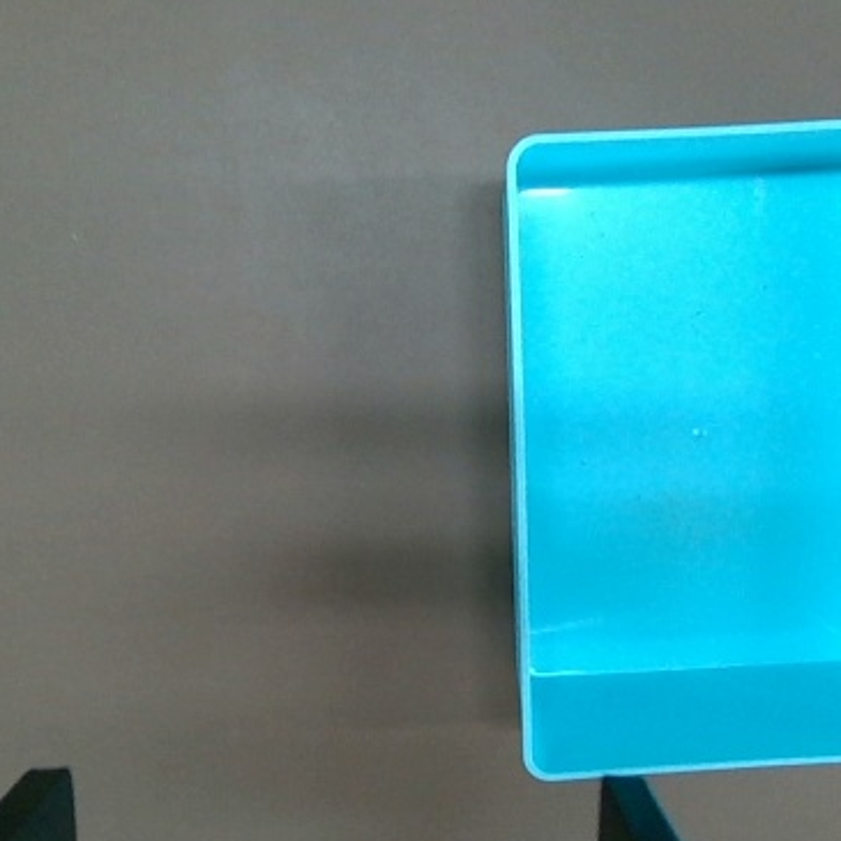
Q: How big is the sideways gap from the hand to the blue box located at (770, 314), and which way?
a. 23 centimeters to the right
b. 23 centimeters to the left
A: a
Q: As the gripper's camera sees it, which way, up or down, to aim at the blue box?
a. up
b. down
A: a
